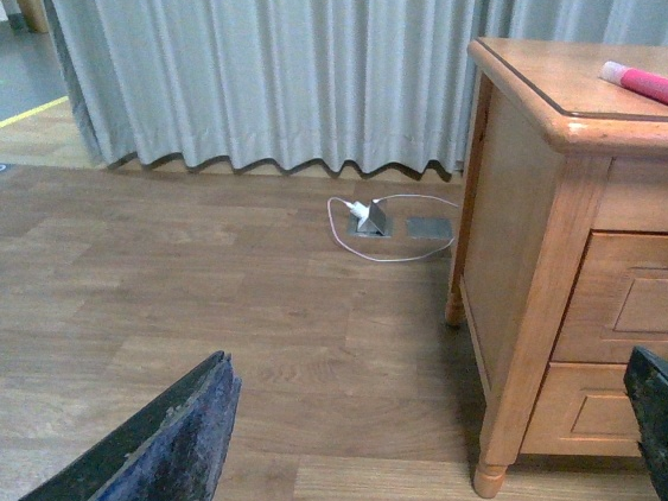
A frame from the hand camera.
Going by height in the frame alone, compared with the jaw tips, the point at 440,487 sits lower.
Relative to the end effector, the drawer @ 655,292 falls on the right.
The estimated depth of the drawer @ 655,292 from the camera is 17.2 inches.
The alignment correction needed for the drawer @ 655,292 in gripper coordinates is 9.8 inches right and 6.4 inches down.
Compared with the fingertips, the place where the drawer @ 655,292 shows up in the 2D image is higher.
